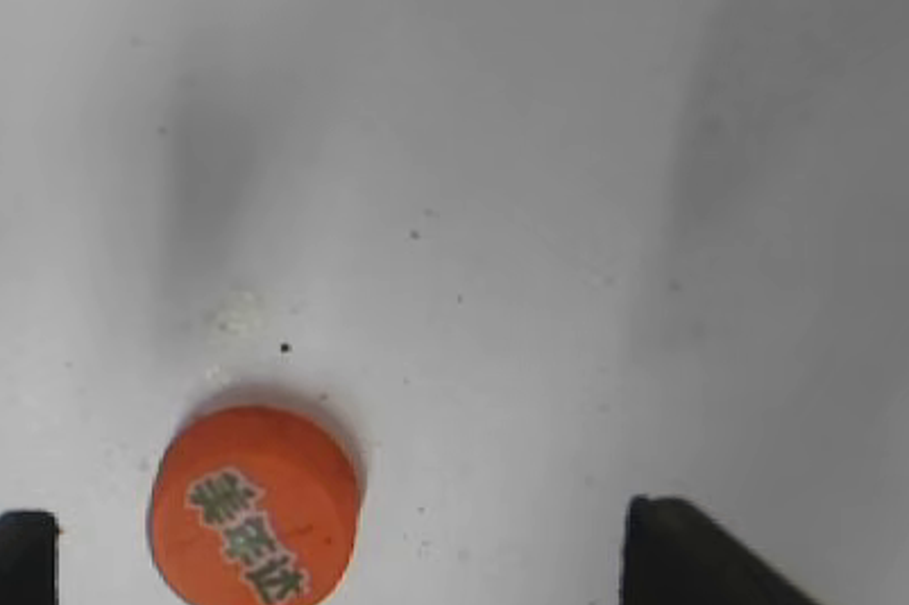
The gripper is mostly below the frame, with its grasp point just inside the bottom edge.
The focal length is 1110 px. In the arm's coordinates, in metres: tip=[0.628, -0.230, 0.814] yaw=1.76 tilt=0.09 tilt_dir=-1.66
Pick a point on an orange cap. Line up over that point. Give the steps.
Orange cap: at (255, 495)
Spot straight below the gripper: (356, 477)
Offset right in the picture ≈ -0.013 m
Offset up in the picture ≈ -0.001 m
Picture right, in the arm's axes = (cos(yaw), sin(yaw)) = (cos(1.76), sin(1.76)) = (-0.188, 0.982)
Picture up, in the arm's axes = (-sin(yaw), cos(yaw)) = (-0.982, -0.188)
Move = offset right × picture right + offset up × picture up = -0.013 × (-0.188, 0.982) + (-0.001) × (-0.982, -0.188) = (0.003, -0.013) m
Goal = tip + move = (0.628, -0.230) + (0.003, -0.013) = (0.631, -0.243) m
Distance to move = √(0.003² + (-0.013)²) = 0.013 m
Lined up before the move (within 0.02 m)? 0.013 < 0.02, so yes
